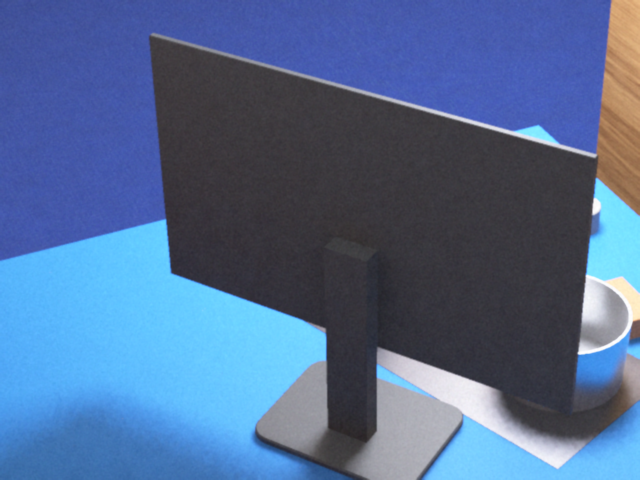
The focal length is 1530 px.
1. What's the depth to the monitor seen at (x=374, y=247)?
5.6 feet
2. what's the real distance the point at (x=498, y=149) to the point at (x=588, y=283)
1.6 feet
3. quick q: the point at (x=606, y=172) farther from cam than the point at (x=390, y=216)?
yes
